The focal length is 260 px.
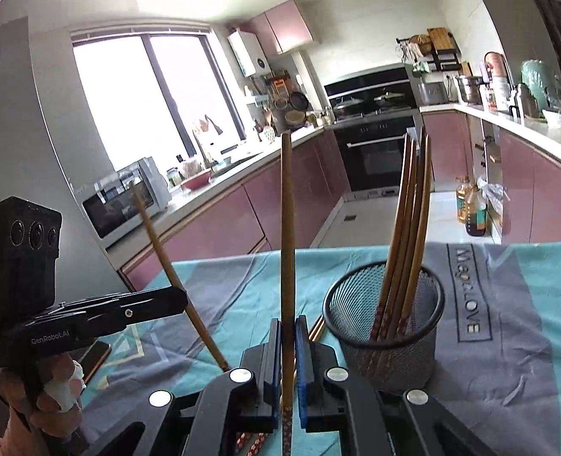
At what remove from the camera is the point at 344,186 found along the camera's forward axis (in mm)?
2500

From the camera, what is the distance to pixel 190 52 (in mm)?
1918

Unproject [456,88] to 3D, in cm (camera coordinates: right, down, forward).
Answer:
(154.9, -132.2, 167.5)

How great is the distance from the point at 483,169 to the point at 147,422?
2.00 m

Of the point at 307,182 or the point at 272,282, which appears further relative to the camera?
the point at 307,182

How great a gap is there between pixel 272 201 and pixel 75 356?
1237 mm

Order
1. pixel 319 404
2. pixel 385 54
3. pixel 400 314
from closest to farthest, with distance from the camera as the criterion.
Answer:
pixel 319 404 → pixel 400 314 → pixel 385 54

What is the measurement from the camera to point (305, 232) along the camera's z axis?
5.931ft

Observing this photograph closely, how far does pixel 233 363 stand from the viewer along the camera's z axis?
27.7 cm

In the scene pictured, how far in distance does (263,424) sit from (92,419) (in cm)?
39.5

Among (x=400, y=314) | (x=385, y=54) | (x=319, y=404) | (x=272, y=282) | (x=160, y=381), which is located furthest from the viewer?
(x=385, y=54)

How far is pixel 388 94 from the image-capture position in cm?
203.6

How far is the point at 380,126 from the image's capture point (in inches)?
81.09

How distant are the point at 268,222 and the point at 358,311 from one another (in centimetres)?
122.3

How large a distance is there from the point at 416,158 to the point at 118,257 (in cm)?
84.0

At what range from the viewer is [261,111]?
2405 mm

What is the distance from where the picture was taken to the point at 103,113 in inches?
48.99

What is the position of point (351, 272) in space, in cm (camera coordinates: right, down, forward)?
(5.9, 3.6, 20.6)

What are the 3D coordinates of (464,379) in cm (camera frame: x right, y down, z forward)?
(16.2, 12.4, 15.3)

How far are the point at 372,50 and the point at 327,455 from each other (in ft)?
9.96

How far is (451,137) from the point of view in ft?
5.82

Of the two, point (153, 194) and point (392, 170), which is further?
point (392, 170)

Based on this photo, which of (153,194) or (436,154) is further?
(436,154)
